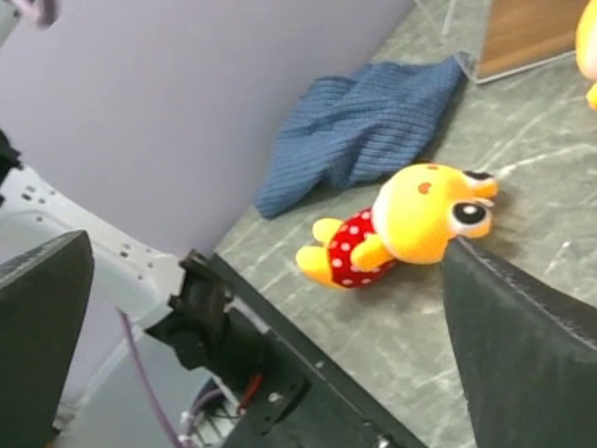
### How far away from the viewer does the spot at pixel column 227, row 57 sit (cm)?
91.2 centimeters from the camera.

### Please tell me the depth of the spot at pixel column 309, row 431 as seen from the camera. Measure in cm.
About 61.0 centimeters.

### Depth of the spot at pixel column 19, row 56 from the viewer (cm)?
Depth: 78.1 centimeters.

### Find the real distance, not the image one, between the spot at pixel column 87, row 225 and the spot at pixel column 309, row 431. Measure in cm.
I get 28.6 centimeters.

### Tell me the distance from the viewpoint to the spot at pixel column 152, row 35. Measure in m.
0.852 meters, roughly.

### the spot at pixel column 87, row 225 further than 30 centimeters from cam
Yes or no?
yes

